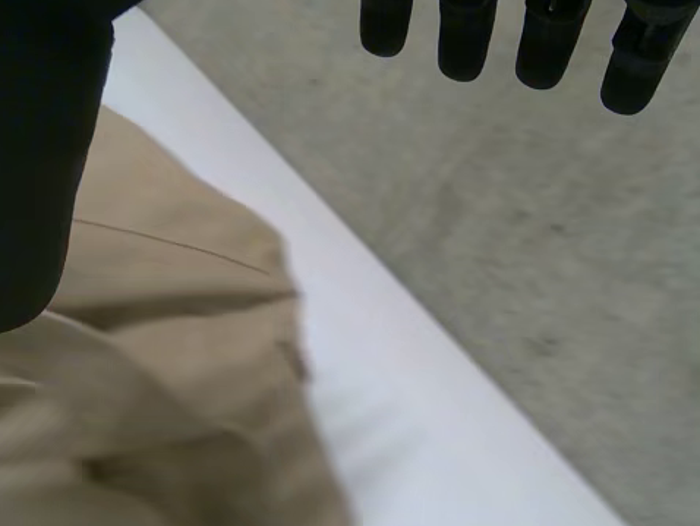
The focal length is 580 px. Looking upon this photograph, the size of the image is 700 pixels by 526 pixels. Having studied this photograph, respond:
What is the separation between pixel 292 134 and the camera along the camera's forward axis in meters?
0.755

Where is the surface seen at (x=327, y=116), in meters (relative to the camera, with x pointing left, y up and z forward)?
(0.028, 0.182, 0.726)

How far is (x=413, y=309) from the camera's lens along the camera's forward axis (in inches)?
25.67

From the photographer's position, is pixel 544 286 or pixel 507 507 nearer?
pixel 507 507

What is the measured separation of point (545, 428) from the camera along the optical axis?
0.603 metres

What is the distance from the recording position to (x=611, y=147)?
56.0 centimetres

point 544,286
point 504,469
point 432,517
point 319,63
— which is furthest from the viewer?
point 319,63

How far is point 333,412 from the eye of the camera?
413mm

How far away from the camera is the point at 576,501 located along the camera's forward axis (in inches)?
21.16

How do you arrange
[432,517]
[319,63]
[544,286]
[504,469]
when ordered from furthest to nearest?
[319,63] > [544,286] > [504,469] > [432,517]

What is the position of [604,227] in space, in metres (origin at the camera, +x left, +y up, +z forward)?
(-0.251, 0.034, 0.567)

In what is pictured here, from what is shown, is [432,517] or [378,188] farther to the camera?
[378,188]

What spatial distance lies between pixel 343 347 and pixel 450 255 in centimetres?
21.1

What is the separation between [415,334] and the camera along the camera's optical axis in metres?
0.608

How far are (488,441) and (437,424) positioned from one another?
0.218ft

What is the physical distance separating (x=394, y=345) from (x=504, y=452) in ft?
0.468

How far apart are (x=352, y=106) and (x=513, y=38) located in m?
0.201

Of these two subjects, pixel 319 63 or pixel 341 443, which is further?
pixel 319 63

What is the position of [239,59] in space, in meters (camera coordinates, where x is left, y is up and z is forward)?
(0.149, 0.275, 0.793)

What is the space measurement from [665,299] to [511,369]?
0.554 ft

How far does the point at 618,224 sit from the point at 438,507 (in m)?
0.331

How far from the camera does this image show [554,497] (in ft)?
1.697

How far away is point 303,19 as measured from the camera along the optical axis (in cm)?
73.5
